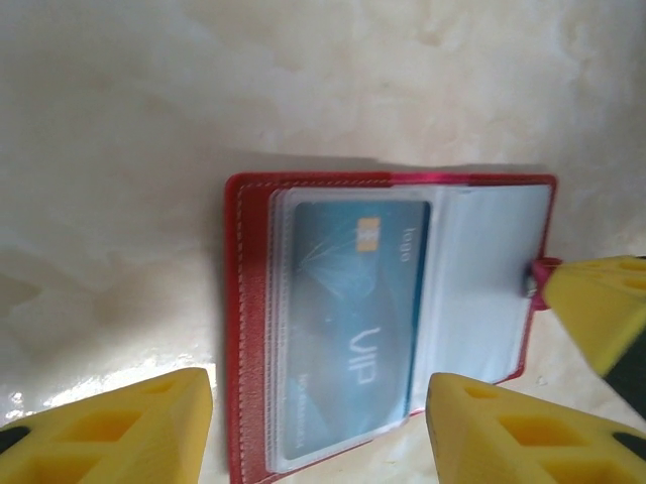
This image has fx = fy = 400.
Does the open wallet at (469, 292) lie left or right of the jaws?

right

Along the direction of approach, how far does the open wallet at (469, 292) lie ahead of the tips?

0.070 meters

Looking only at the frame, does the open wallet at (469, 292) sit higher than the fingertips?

yes

